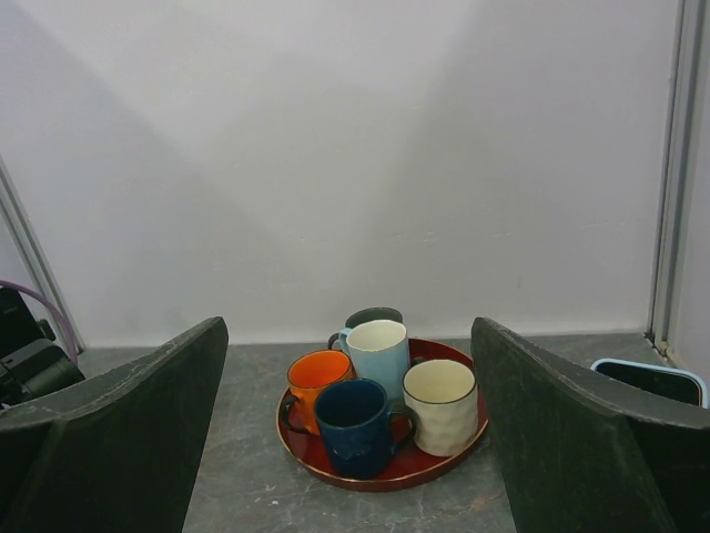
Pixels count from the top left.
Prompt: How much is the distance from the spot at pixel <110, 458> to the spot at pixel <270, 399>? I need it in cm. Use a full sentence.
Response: Going straight from the spot at pixel <110, 458> to the spot at pixel <270, 399> covers 64.0 centimeters.

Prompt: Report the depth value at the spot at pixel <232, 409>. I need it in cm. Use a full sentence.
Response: The camera sees the spot at pixel <232, 409> at a depth of 68.0 centimeters.

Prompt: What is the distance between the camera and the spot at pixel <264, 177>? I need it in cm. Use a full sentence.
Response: The camera is separated from the spot at pixel <264, 177> by 76.8 centimeters.

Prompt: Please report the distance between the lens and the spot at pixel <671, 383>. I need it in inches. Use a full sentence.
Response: The spot at pixel <671, 383> has a depth from the camera of 12.5 inches.

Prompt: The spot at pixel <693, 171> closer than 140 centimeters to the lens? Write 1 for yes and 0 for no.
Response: 1

